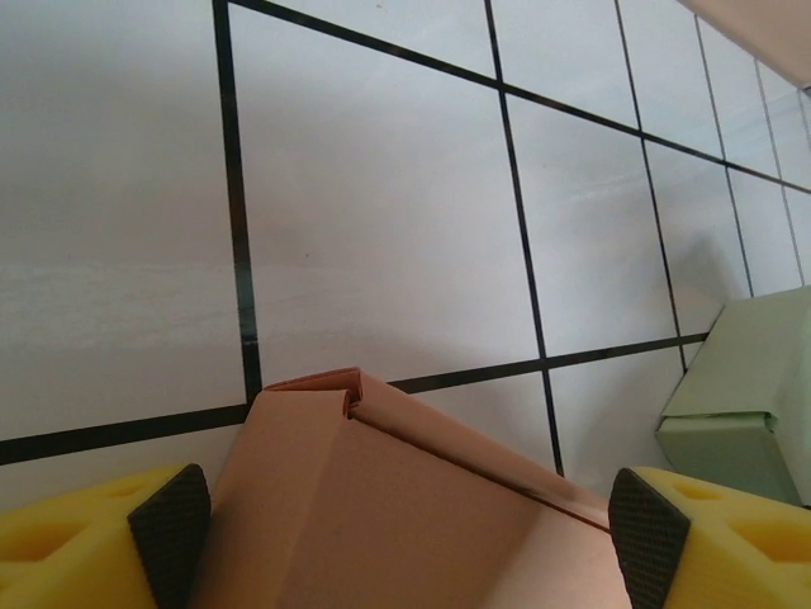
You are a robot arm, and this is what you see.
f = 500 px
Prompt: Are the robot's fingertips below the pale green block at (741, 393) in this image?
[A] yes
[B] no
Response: A

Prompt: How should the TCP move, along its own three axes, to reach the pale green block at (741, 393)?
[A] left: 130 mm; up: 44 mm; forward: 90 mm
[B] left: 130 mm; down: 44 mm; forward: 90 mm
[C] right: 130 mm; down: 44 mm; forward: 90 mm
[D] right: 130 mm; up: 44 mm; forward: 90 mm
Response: C

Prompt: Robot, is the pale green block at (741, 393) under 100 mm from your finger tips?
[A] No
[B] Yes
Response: A

